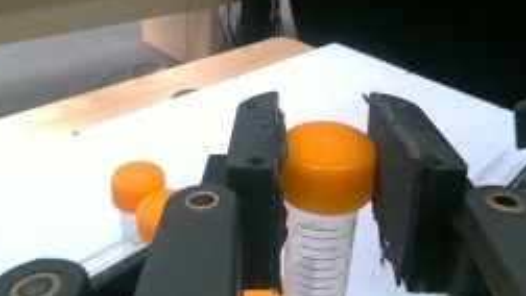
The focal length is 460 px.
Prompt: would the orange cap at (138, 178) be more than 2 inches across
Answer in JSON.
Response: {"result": false}

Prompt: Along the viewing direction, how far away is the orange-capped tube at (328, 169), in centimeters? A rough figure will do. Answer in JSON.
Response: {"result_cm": 9}

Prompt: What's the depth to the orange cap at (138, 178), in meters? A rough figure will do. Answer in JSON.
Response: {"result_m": 0.18}

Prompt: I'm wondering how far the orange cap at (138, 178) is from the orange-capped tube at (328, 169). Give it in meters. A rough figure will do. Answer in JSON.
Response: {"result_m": 0.11}

